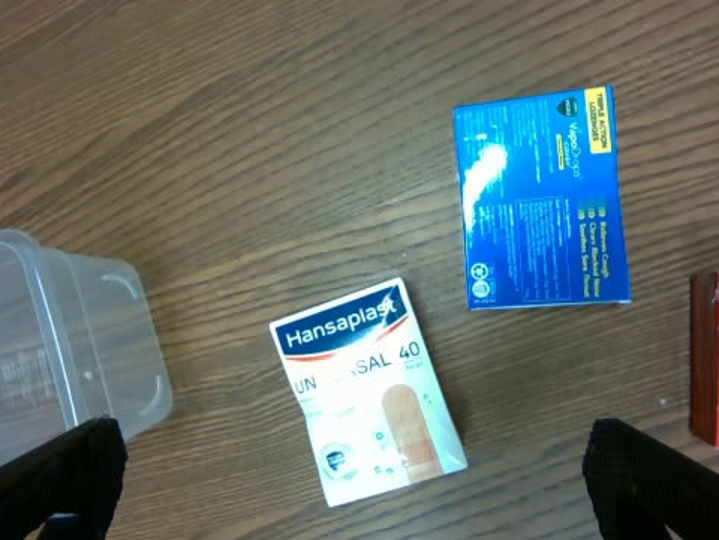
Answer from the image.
pixel (532, 305) depth (from camera) (millimetres): 259
pixel (698, 444)–pixel (661, 35) distance (millimetres): 228
viewer distance to pixel (457, 314) (millimetres): 292
pixel (243, 62)/pixel (661, 35) farther from lens: pixel (243, 62)
range to pixel (698, 444) (millimetres): 267
pixel (614, 258) distance from viewpoint (millimetres): 250
lens-to-pixel (634, 135) distance (millimetres): 277
